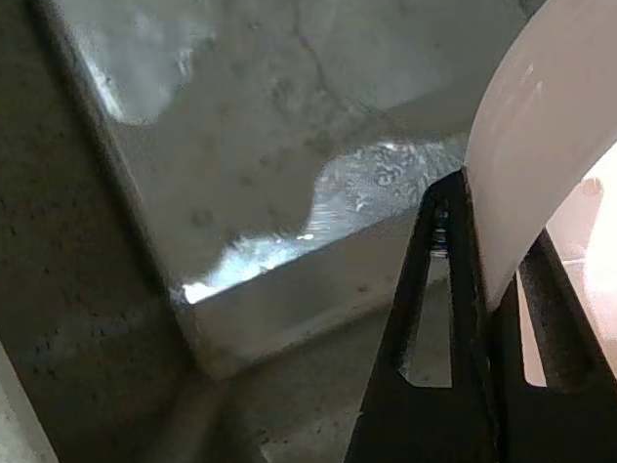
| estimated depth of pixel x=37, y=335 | 24.8 centimeters |
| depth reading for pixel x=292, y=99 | 43.5 centimeters |
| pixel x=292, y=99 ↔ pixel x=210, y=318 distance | 15.5 centimeters |
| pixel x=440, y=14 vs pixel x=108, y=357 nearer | pixel x=108, y=357 |
